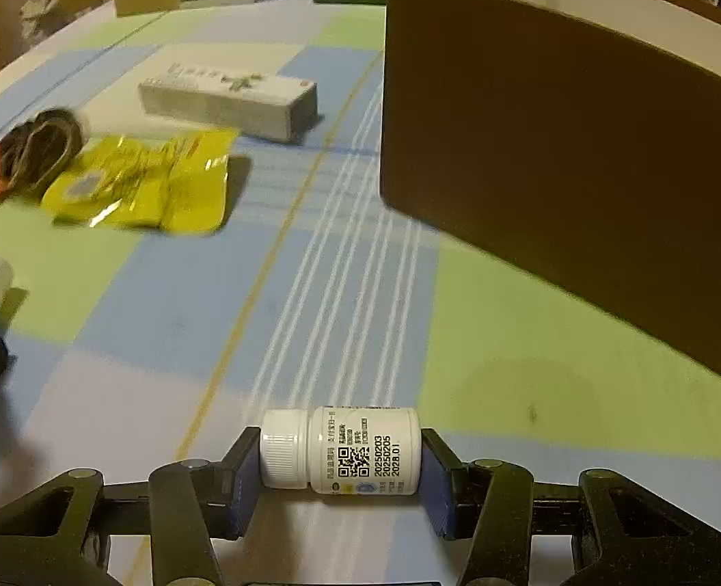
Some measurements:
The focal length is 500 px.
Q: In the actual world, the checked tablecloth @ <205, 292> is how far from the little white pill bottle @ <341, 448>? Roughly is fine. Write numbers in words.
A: Twelve centimetres
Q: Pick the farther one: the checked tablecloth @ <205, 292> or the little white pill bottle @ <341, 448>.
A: The checked tablecloth
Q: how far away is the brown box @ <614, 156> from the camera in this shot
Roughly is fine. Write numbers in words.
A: Seventeen centimetres
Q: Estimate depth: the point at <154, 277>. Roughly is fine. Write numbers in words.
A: Twenty-two centimetres
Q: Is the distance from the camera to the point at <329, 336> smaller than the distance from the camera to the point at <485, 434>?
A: No
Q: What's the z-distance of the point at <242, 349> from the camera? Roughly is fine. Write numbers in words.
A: Twenty centimetres
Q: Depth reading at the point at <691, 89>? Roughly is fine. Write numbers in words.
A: Fourteen centimetres
